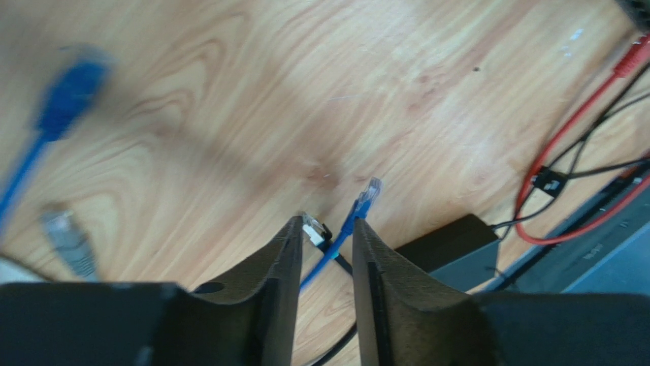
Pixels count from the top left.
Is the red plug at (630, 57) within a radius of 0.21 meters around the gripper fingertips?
no
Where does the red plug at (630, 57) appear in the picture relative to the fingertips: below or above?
above
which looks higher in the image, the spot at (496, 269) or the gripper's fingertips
the gripper's fingertips
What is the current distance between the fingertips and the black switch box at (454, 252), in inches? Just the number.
6.6
